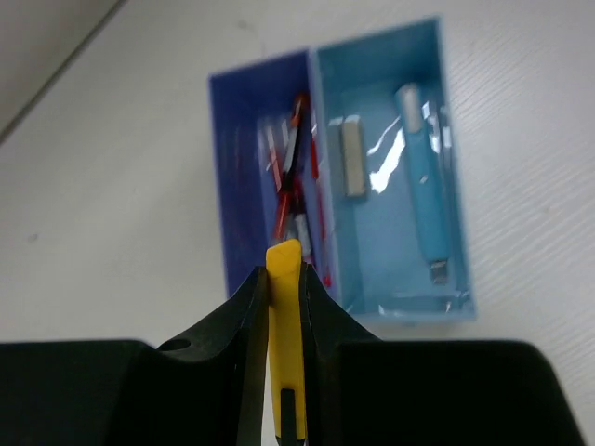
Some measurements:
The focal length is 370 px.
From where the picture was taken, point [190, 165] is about 334 mm away.
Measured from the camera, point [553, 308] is 239 mm away.
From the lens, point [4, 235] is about 411 mm away.
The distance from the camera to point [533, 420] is 29 mm.
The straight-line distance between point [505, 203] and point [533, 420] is 255 mm.
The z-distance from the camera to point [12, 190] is 409 mm.
